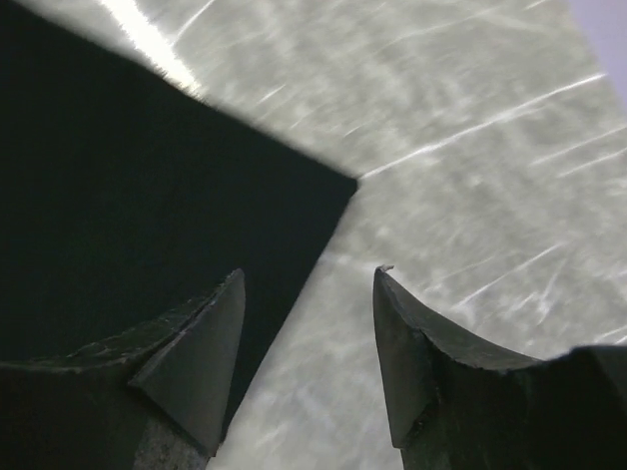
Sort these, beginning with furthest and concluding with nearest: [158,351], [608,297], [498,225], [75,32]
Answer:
[608,297], [498,225], [75,32], [158,351]

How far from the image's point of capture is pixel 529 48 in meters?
0.28

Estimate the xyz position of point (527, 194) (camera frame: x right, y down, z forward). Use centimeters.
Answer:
(16.3, -3.1, 29.3)

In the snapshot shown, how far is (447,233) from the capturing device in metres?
0.29

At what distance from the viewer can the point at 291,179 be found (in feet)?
0.84

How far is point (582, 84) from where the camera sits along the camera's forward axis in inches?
11.38

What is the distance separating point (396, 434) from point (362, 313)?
0.19m

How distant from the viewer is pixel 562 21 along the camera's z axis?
0.28 m

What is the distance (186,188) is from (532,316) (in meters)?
0.28

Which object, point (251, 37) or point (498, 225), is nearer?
point (251, 37)

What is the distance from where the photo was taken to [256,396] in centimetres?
27.9

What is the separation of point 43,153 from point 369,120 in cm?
20.3

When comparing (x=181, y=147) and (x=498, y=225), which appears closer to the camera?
(x=181, y=147)

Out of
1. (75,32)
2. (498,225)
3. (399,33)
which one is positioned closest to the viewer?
(75,32)

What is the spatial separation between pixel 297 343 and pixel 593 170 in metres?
0.27

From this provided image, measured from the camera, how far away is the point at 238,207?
25.4 centimetres

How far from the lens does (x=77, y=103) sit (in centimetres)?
23.2

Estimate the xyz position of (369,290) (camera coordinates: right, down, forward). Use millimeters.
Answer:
(41, 40, 283)

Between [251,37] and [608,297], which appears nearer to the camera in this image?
[251,37]

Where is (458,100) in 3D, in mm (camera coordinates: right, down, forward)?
(103, -96, 275)

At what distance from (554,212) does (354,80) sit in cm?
18.5

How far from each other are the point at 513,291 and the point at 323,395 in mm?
166

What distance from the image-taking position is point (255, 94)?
0.830 feet
